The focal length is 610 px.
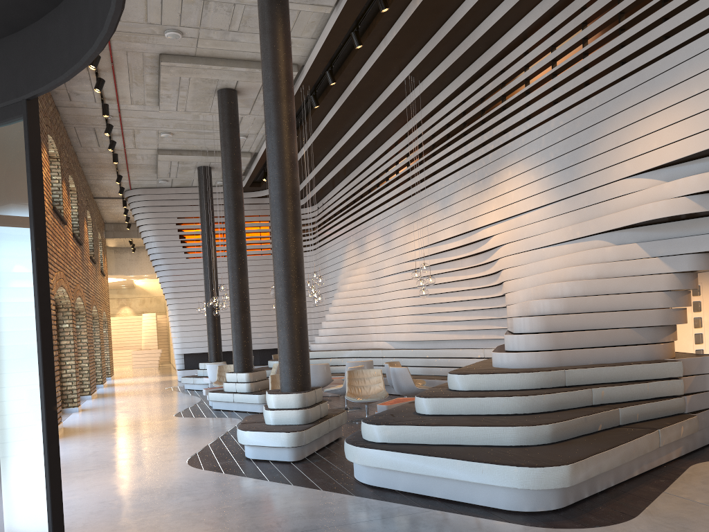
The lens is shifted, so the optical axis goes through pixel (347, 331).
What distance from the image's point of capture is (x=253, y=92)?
11.6 meters

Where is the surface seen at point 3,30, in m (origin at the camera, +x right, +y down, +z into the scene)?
(-1.41, -1.24, 2.50)

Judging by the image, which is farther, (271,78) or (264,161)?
(264,161)

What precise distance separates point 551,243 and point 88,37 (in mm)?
6703

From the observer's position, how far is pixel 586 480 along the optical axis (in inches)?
186

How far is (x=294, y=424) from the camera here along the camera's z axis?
696 cm

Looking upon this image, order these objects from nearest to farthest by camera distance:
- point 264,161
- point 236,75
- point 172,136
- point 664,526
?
point 664,526 < point 236,75 < point 172,136 < point 264,161

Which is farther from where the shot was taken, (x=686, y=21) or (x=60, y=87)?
(x=60, y=87)

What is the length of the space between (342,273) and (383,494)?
11754 mm

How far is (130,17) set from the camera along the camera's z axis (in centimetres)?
893

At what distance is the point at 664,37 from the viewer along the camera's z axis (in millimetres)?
6092

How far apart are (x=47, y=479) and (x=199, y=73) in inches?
381

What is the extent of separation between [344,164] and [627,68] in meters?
9.09

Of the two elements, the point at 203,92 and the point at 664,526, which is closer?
the point at 664,526

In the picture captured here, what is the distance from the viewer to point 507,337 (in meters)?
6.52

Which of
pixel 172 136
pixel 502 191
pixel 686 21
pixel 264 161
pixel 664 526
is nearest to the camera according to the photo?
pixel 664 526

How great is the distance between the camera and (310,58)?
411 inches

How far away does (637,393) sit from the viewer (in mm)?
5921

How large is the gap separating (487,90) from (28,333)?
27.5ft

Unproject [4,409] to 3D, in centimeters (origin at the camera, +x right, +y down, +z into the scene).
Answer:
(-151, 34, 268)

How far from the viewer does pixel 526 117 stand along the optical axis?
832 centimetres

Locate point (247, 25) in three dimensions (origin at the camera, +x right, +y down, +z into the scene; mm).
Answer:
(-1530, -4698, 9353)

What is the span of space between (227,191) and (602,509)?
8.94m
